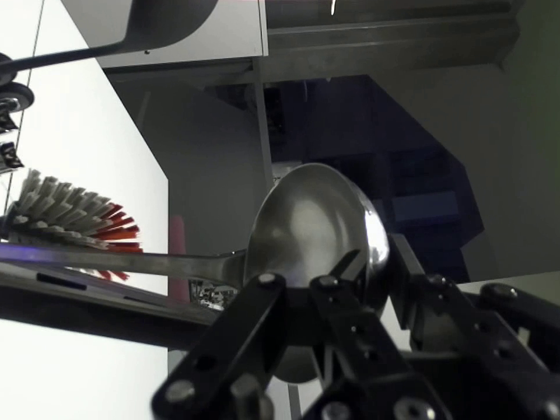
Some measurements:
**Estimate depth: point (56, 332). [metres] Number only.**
0.630

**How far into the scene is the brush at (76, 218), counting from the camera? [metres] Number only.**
0.247

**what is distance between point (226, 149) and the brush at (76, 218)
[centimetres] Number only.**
213.4

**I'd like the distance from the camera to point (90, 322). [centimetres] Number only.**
18.2

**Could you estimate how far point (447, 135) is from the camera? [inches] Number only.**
116.3

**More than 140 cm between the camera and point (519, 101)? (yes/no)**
Yes

